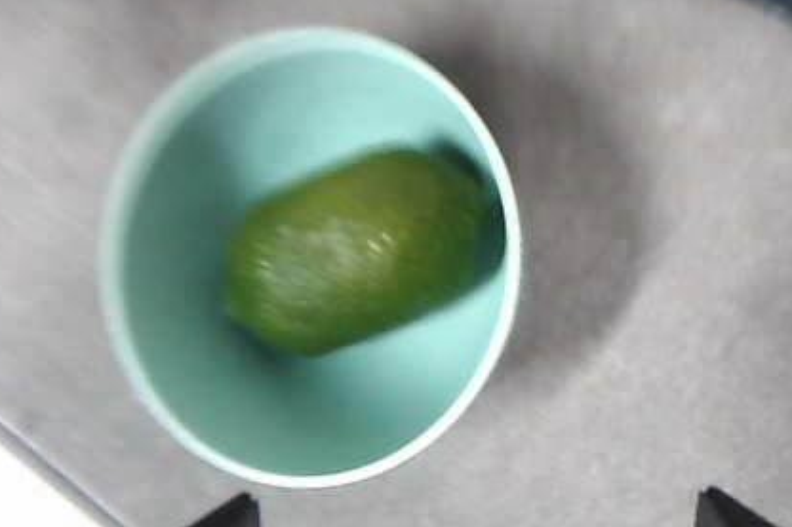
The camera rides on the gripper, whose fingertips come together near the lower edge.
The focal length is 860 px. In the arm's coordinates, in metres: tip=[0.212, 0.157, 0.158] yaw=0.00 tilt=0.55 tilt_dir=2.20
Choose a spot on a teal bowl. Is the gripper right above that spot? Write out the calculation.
Teal bowl: pixel (288, 101)
Where the gripper would land: (632, 443)
Gap right in the picture: about -0.093 m
Gap up in the picture: about 0.098 m
Picture right, in the arm's axes = (cos(yaw), sin(yaw)) = (cos(0.00), sin(0.00)) = (1.000, 0.000)
Picture up, in the arm's axes = (-sin(yaw), cos(yaw)) = (0.000, 1.000)
Move = gap right * picture right + gap up * picture up = -0.093 * (1.000, 0.000) + 0.098 * (0.000, 1.000) = (-0.093, 0.098) m
New position = tip + move = (0.212, 0.157) + (-0.093, 0.098) = (0.119, 0.255) m
Length of the move = sqrt((-0.093)^2 + 0.098^2) = 0.135 m
Lined up (within 0.02 m)? 0.135 >= 0.02, so no
